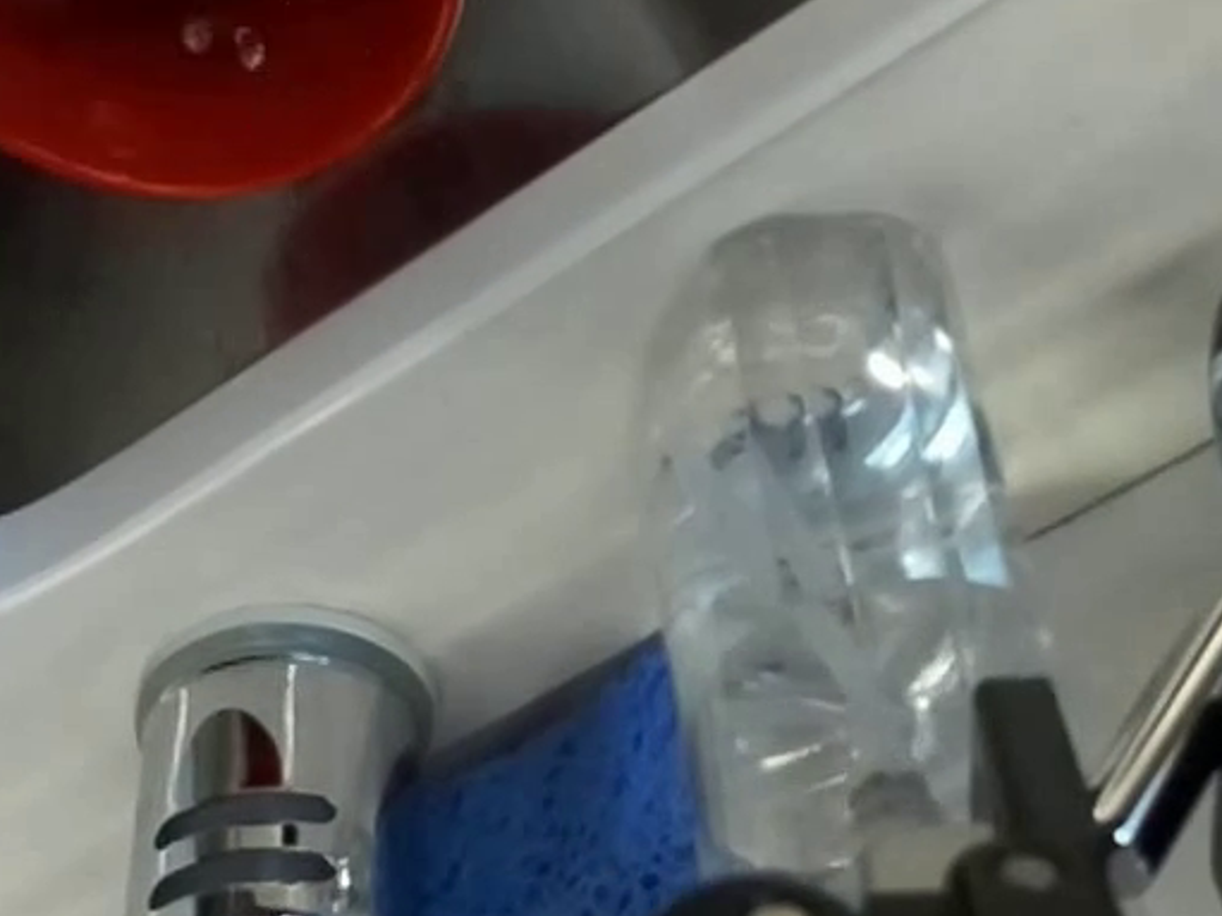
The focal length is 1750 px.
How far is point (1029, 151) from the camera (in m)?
0.227
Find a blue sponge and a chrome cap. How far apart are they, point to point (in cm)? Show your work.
Blue sponge: pixel (512, 874), depth ≈ 26.4 cm
Chrome cap: pixel (264, 823), depth ≈ 24.5 cm
Gap across the image ≈ 3.3 cm
Depth gap = 26.4 - 24.5 = 1.9 cm
Straight-line distance = sqrt(gap across the image^2 + depth gap^2) = sqrt(3.3^2 + 1.9^2) = 3.8 cm
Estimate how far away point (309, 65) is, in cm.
27.9
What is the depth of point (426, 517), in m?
0.255
